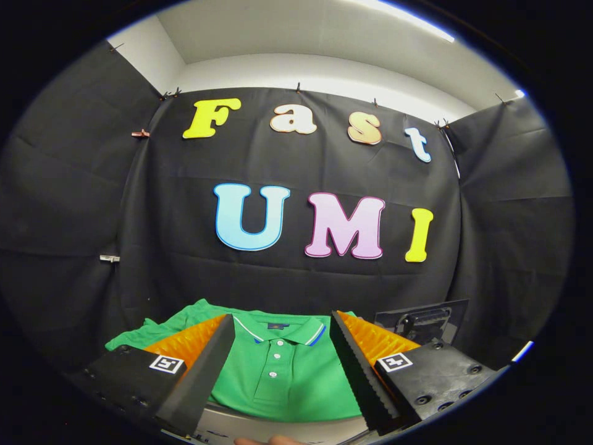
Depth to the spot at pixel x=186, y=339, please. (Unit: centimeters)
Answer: It's 8.5 cm away.
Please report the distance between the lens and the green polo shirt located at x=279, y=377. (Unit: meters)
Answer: Estimated at 0.172 m.
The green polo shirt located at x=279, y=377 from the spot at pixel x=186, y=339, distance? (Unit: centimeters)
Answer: Close to 16.7 cm.
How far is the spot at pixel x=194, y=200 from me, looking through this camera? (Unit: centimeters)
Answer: Roughly 82.8 cm.
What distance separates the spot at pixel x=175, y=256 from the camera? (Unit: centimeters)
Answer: Estimated at 79.7 cm.
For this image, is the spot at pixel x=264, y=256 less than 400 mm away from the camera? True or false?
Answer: False.
